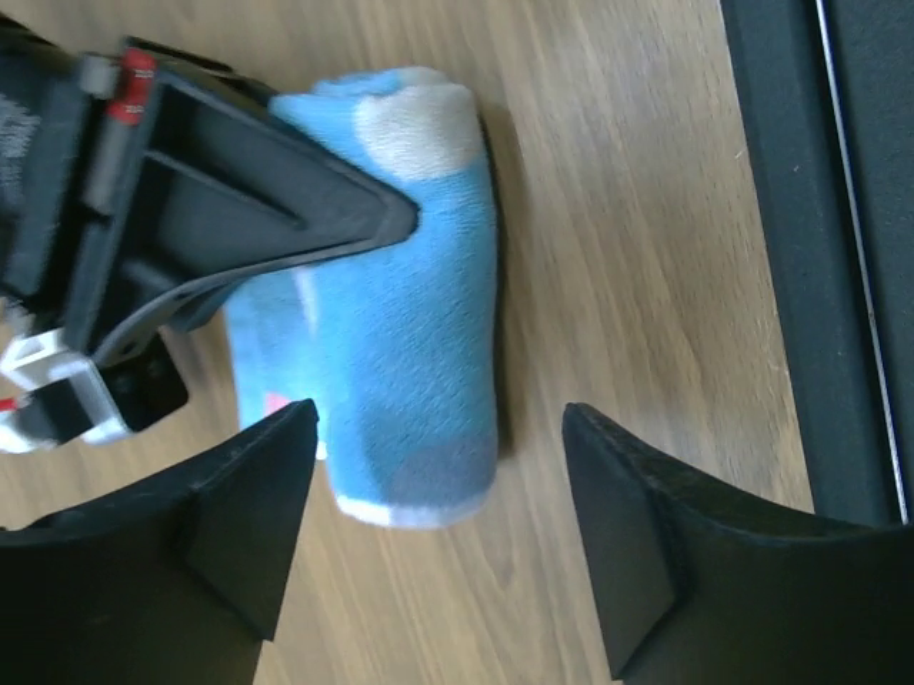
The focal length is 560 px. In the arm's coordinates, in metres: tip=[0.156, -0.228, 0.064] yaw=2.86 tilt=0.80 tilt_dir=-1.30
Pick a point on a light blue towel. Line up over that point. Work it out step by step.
Light blue towel: pixel (379, 334)
Going straight down, the gripper lands at: (517, 365)
Error right in the image ≈ -0.030 m
Error up in the image ≈ 0.015 m
Image right, in the arm's axes = (cos(yaw), sin(yaw)) = (cos(2.86), sin(2.86)) = (-0.961, 0.278)
Image up, in the arm's axes = (-sin(yaw), cos(yaw)) = (-0.278, -0.961)
Move = error right · image right + error up · image up = -0.030 · (-0.961, 0.278) + 0.015 · (-0.278, -0.961) = (0.025, -0.023) m
Target = tip + move = (0.156, -0.228) + (0.025, -0.023) = (0.181, -0.251) m
Length of the move = √(0.025² + (-0.023)²) = 0.034 m
Lined up before moving (within 0.02 m)? 0.034 ≥ 0.02, so no
